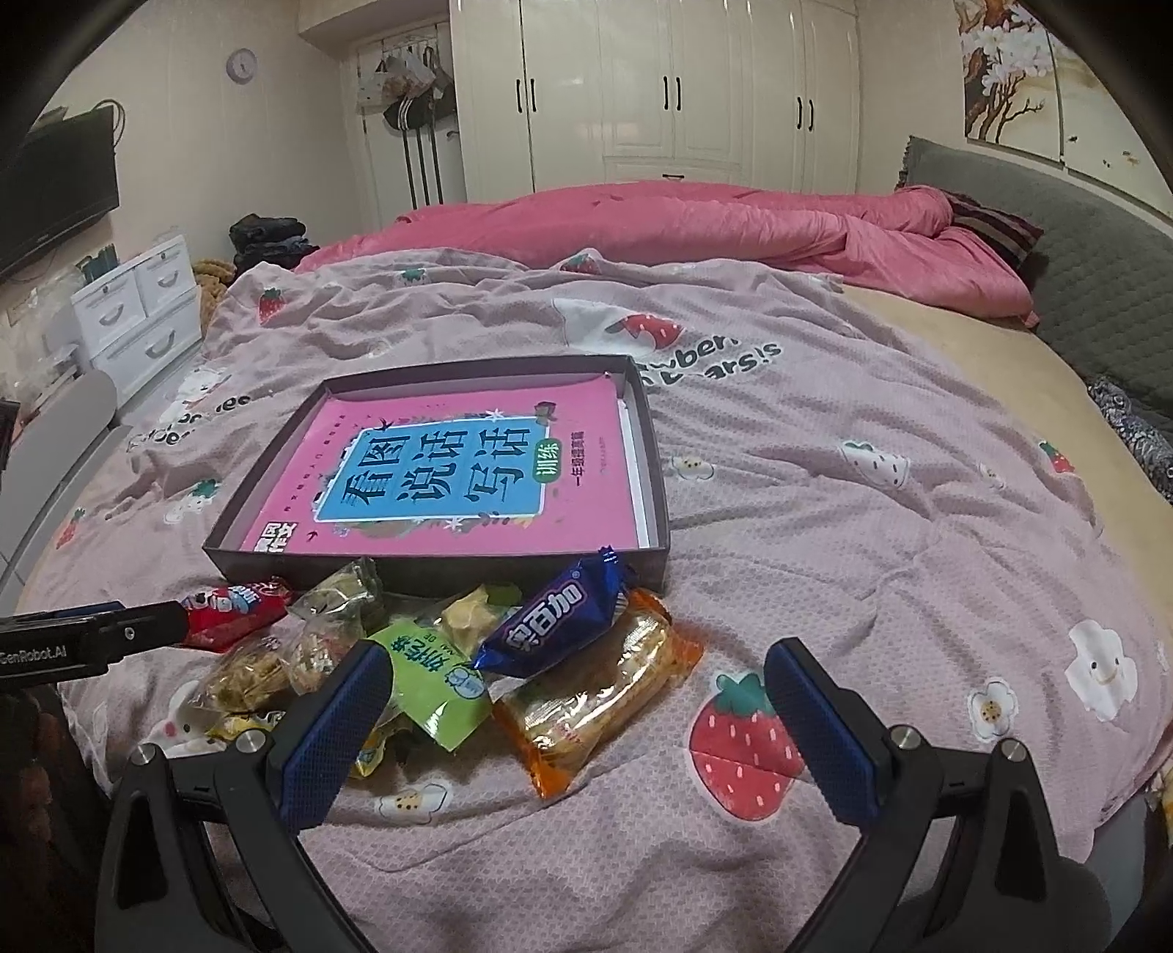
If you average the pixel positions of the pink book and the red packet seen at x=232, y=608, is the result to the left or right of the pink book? left
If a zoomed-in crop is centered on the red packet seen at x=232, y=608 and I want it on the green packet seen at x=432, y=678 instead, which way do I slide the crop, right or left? right
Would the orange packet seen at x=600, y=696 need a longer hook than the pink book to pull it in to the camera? no
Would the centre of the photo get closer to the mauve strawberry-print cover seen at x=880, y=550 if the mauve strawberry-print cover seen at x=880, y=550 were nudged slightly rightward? no
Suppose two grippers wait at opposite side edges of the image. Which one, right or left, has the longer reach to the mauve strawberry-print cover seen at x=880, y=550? left
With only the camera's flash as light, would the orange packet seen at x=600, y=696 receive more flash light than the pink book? yes
